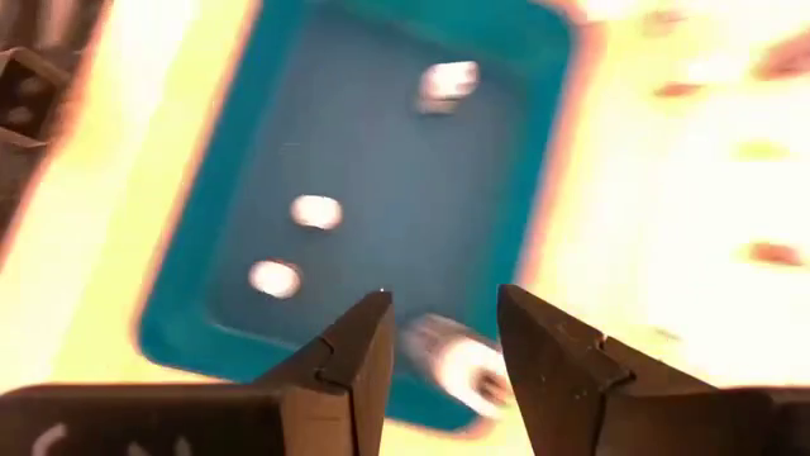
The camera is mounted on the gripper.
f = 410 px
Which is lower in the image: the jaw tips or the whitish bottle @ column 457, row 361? the whitish bottle @ column 457, row 361
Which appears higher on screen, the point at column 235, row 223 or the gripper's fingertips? the point at column 235, row 223
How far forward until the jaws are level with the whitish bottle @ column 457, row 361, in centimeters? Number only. 6.0
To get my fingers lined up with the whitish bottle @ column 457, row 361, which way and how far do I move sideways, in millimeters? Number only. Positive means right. 12
